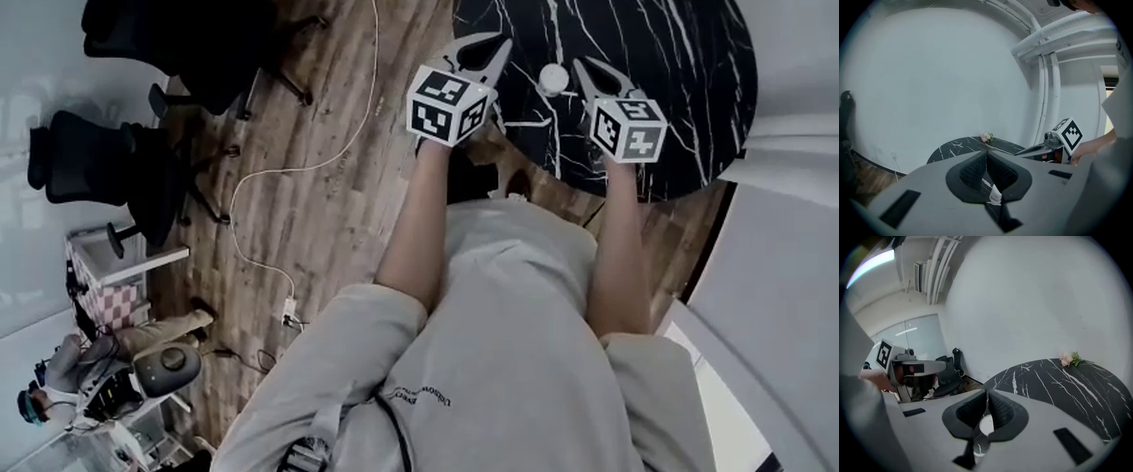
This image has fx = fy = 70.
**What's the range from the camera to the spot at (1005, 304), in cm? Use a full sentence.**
The camera sees the spot at (1005, 304) at a depth of 64 centimetres.

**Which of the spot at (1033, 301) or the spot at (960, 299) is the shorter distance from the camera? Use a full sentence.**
In the comparison between the spot at (1033, 301) and the spot at (960, 299), the closer to the camera is the spot at (1033, 301).

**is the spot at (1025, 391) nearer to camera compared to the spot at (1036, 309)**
Yes

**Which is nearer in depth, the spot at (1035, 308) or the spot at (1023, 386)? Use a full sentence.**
Comparing the spot at (1035, 308) with the spot at (1023, 386), the nearer to the camera is the spot at (1023, 386).

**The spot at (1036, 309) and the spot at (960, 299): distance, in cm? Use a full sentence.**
A straight line from the spot at (1036, 309) to the spot at (960, 299) would be 150 centimetres long.

